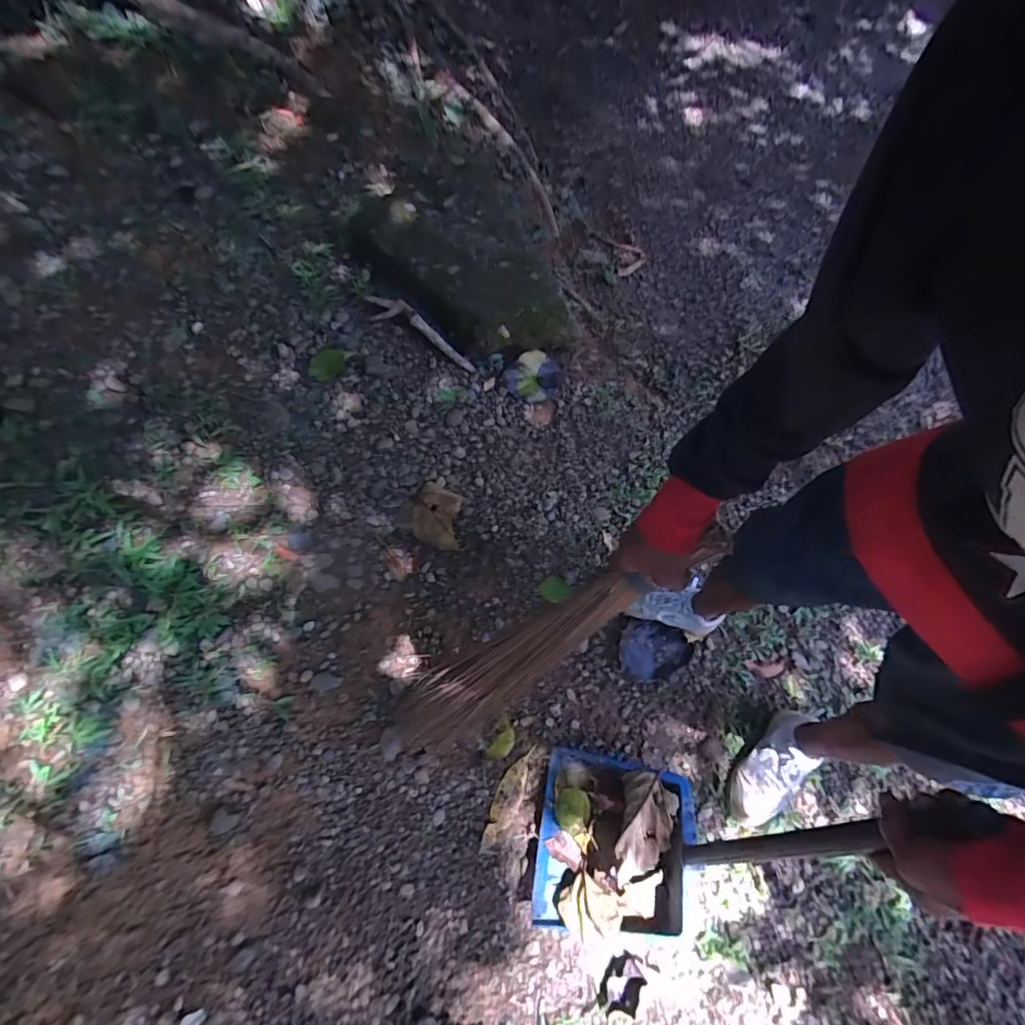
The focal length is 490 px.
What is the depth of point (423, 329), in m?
1.175
